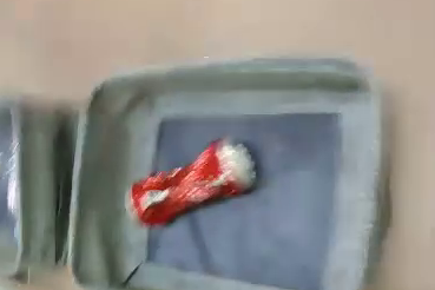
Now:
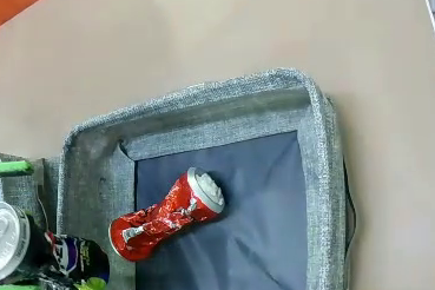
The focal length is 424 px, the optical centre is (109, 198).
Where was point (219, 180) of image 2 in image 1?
[253, 153]
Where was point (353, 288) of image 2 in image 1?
[375, 280]
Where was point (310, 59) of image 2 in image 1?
[358, 41]
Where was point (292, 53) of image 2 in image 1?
[340, 32]
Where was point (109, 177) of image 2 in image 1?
[130, 133]
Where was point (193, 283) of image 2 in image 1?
[212, 255]
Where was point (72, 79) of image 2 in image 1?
[93, 24]
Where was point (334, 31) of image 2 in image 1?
[385, 17]
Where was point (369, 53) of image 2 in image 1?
[419, 47]
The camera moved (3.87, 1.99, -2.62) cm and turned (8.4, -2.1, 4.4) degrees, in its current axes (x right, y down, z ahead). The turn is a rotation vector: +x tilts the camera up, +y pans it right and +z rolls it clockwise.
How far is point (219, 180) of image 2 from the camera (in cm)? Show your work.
Same point in image 1: (253, 153)
Lens distortion: too large to triangulate
Depth by eye ≈ 41.7 cm
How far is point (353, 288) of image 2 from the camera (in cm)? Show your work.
Same point in image 1: (375, 280)
Lens distortion: too large to triangulate
Depth by eye ≈ 32.0 cm
